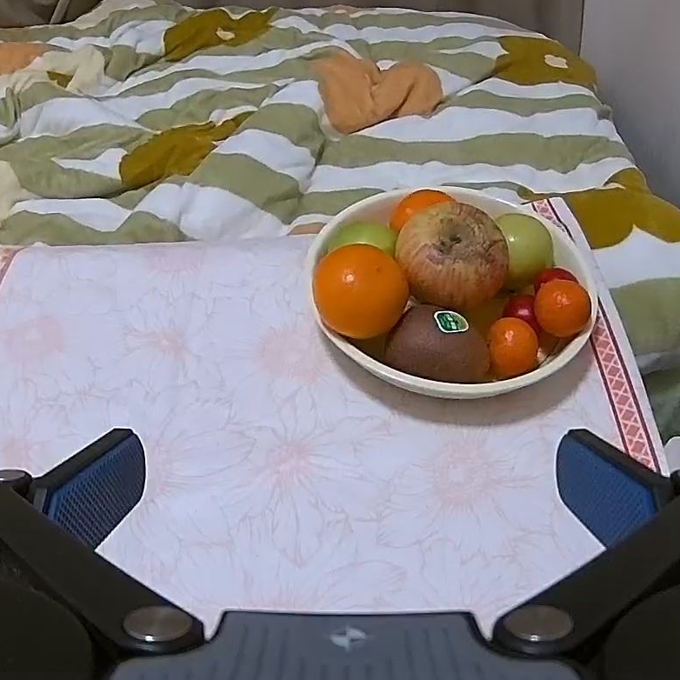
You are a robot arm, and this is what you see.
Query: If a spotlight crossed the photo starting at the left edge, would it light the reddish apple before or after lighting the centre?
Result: after
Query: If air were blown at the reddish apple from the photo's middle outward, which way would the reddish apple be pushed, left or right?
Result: right
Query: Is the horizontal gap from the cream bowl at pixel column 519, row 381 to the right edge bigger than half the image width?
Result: no
